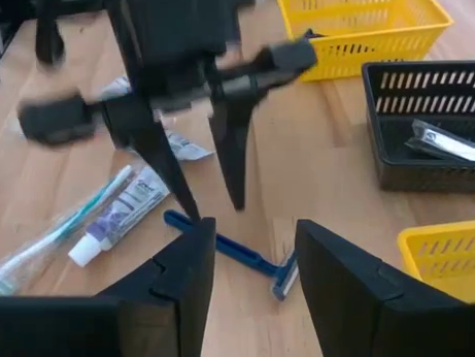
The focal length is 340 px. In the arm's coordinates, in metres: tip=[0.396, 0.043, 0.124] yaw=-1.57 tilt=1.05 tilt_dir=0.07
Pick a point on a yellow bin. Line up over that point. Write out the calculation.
Yellow bin: at (383, 22)
Spot straight below the gripper: (272, 337)
Gap right in the picture ~ 0.162 m
Gap up in the picture ~ 0.343 m
Picture right, in the arm's axes = (cos(yaw), sin(yaw)) = (cos(-1.57), sin(-1.57)) = (0.001, -1.000)
Picture up, in the arm's axes = (-sin(yaw), cos(yaw)) = (1.000, 0.001)
Move = gap right * picture right + gap up * picture up = 0.162 * (0.001, -1.000) + 0.343 * (1.000, 0.001) = (0.343, -0.162) m
Target = tip + move = (0.396, 0.043) + (0.343, -0.162) = (0.739, -0.119) m
Length of the move = sqrt(0.343**2 + (-0.162)**2) = 0.379 m
Lined up before moving (within 0.02 m)? 0.379 >= 0.02, so no
